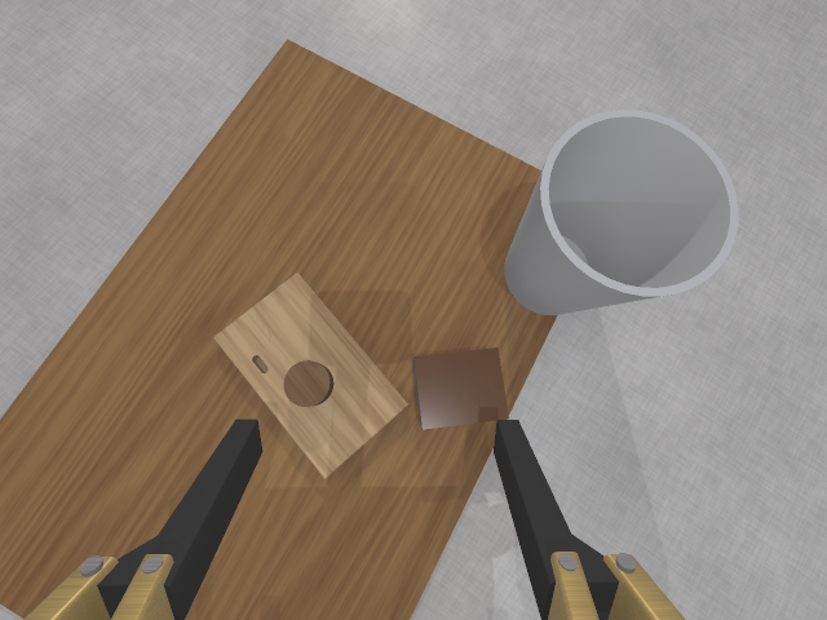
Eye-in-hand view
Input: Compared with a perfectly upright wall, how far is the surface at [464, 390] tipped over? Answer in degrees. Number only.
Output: 90
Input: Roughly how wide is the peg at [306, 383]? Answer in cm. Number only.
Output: 2
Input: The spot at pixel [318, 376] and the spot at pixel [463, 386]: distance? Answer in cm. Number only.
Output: 7
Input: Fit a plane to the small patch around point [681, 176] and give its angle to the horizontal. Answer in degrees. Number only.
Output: 83
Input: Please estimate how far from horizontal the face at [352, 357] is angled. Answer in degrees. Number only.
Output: 0
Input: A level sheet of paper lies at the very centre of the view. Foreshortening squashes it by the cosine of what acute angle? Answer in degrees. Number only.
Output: 12
